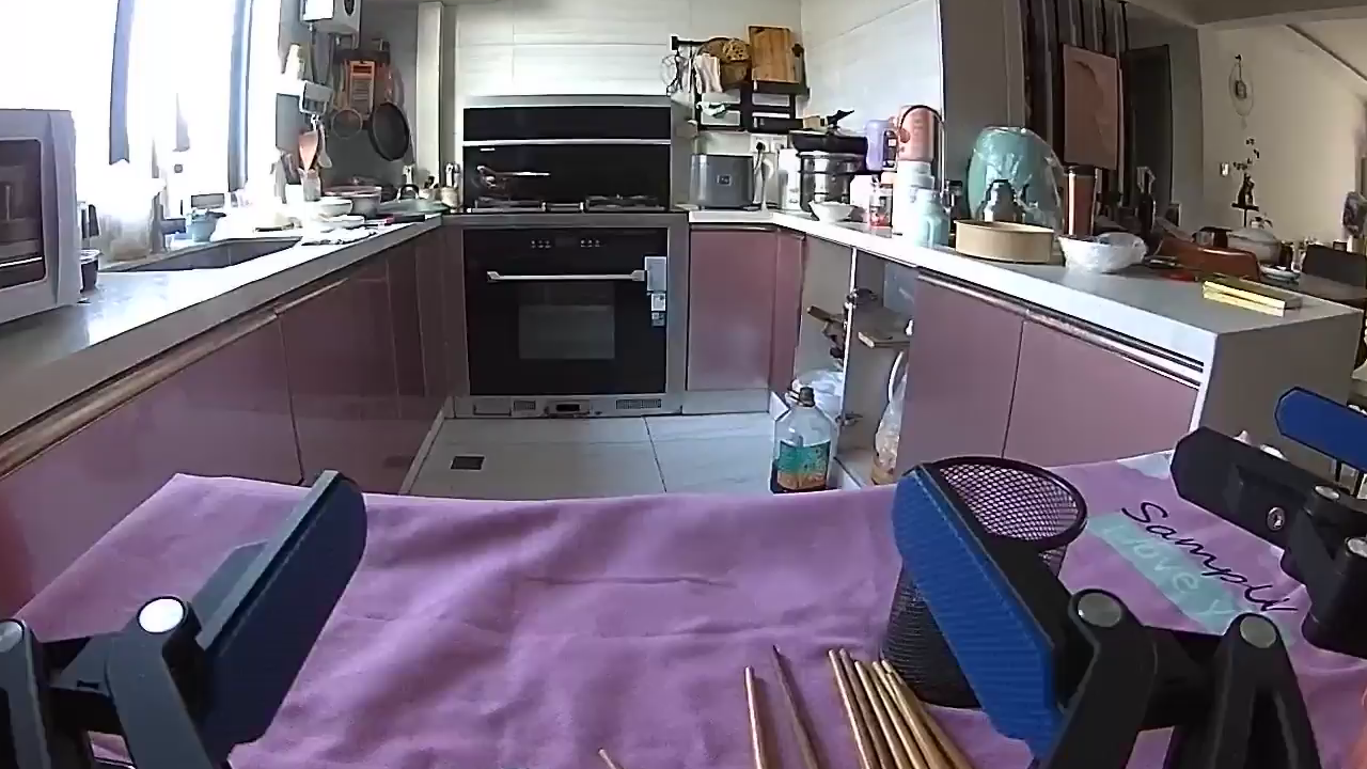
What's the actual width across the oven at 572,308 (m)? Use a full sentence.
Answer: The oven at 572,308 is approximately 0.84 m in width.
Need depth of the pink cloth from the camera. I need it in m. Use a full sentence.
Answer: From the lens, the pink cloth is about 0.29 m away.
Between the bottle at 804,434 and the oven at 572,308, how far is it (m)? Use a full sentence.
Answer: A straight line from the oven at 572,308 to the bottle at 804,434 would be 1.03 m long.
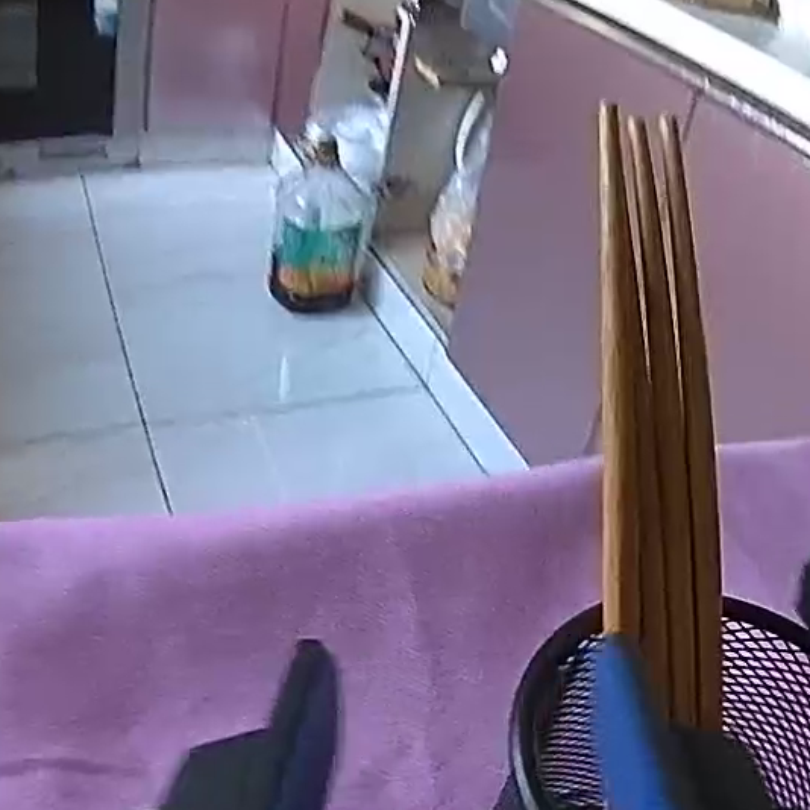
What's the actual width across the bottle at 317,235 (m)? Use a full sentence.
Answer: The bottle at 317,235 is approximately 0.18 m in width.
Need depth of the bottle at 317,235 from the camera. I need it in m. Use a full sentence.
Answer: From the lens, the bottle at 317,235 is about 1.75 m away.
